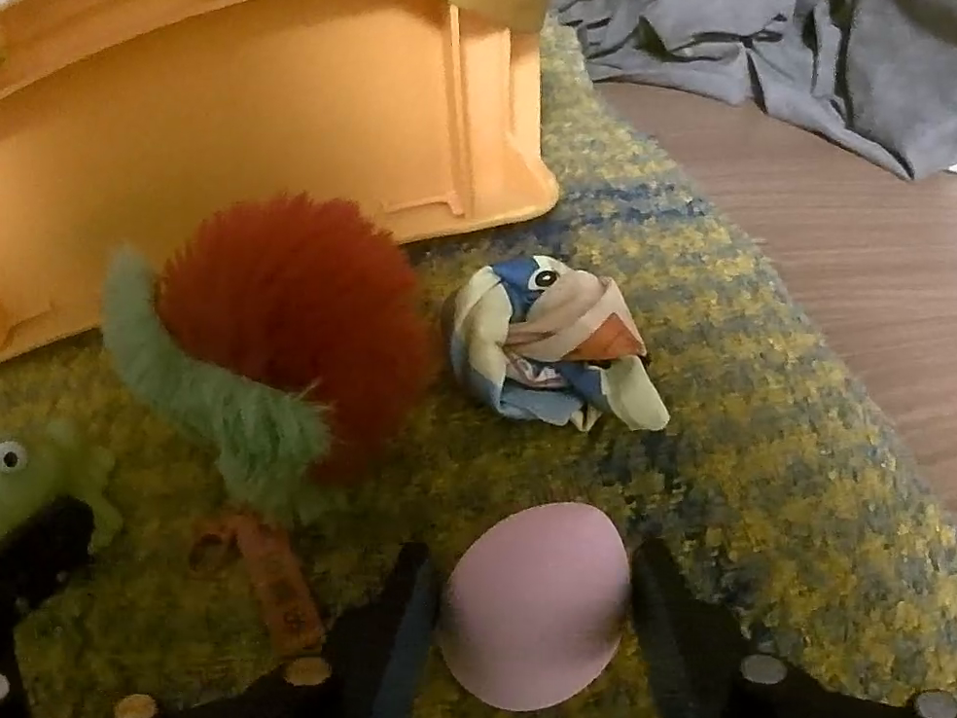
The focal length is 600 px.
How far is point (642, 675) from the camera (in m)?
0.124
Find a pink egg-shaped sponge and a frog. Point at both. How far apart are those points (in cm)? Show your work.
Pink egg-shaped sponge: pixel (536, 599), depth ~ 10.3 cm
Frog: pixel (28, 472), depth ~ 11.4 cm
Offset in the image plane ~ 13.2 cm
Depth offset = 11.4 - 10.3 = 1.1 cm
Total distance = sqrt(offset in the image plane**2 + depth offset**2) = sqrt(13.2**2 + 1.1**2) = 13.2 cm
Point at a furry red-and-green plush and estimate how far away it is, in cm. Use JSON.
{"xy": [282, 340], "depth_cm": 11.8}
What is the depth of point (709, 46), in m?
0.338
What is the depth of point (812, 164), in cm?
30.0
